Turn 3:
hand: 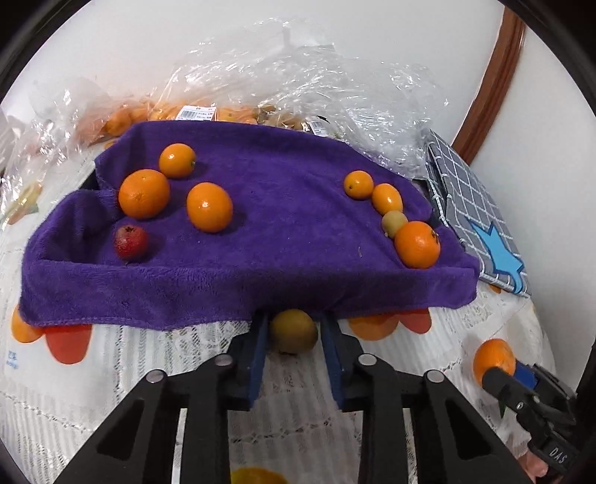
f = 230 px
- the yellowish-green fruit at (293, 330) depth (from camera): 109 millimetres
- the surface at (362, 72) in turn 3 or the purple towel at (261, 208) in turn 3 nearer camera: the purple towel at (261, 208) in turn 3
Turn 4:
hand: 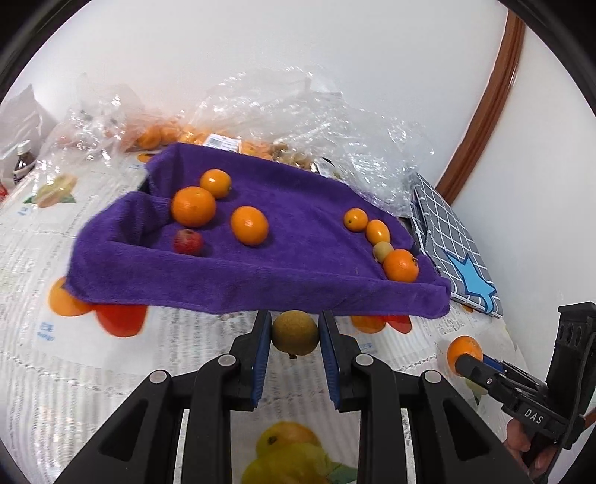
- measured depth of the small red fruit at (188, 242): 156 millimetres
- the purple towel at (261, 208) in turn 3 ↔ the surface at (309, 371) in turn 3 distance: 129 millimetres
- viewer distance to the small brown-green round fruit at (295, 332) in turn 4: 108 millimetres
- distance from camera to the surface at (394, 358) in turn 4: 177 millimetres
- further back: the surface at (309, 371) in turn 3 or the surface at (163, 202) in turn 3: the surface at (163, 202) in turn 3
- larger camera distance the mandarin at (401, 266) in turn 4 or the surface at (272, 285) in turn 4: the mandarin at (401, 266) in turn 4
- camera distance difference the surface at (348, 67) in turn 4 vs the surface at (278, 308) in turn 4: 182 millimetres
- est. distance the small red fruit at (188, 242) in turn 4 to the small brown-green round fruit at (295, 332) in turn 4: 104 millimetres
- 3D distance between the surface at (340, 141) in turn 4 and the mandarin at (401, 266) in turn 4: 252 millimetres
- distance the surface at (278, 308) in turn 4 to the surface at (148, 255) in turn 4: 97 millimetres
